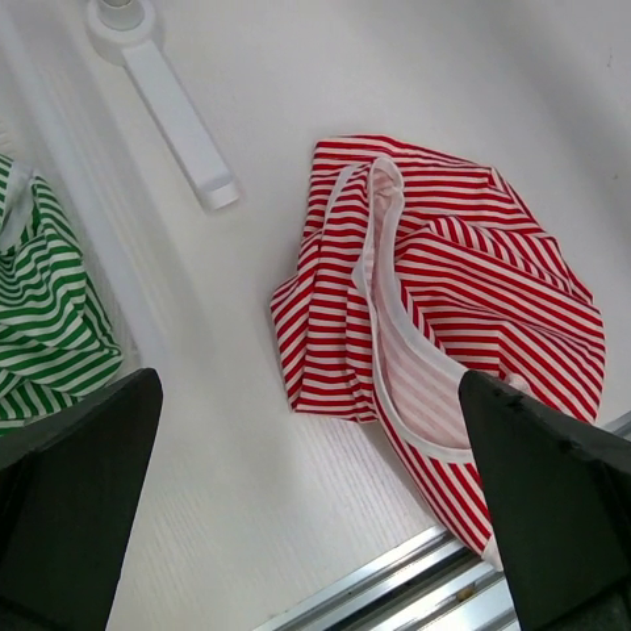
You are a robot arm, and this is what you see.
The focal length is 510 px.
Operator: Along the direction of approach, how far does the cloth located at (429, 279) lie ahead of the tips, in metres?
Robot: 0.189 metres.
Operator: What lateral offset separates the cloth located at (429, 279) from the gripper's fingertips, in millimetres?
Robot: Should be 81 millimetres right.
